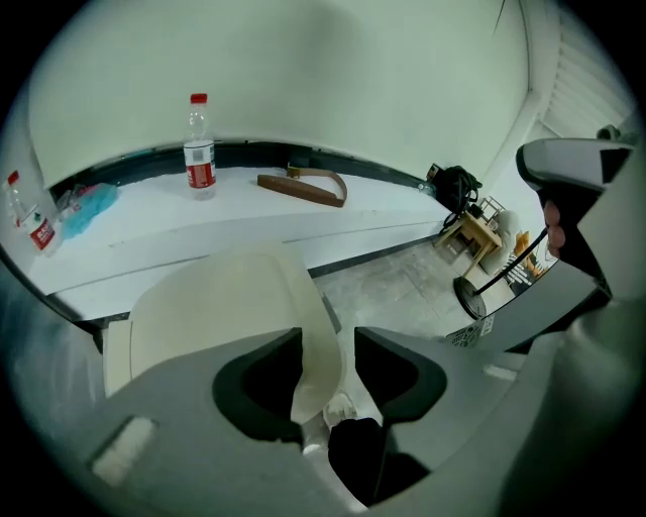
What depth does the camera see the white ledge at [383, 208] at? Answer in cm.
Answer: about 54.4 centimetres
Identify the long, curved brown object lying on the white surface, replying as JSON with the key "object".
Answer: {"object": "strap"}
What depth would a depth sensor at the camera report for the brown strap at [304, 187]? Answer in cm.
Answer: about 41.1 centimetres
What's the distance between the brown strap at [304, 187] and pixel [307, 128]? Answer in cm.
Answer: about 19.2 centimetres
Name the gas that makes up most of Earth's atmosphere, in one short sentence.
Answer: Nitrogen makes up most of Earth's atmosphere.
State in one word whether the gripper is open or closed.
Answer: Open
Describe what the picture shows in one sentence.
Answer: A wide-angle view over a gripper shows a white ledge holding two red-capped bottles, a crumpled blue item and a brown strap, with a pale chair in front and a small wooden table and other items on the floor to the right.
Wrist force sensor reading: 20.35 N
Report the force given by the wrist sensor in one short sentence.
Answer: The wrist sensor reads a force of 20.35 N.
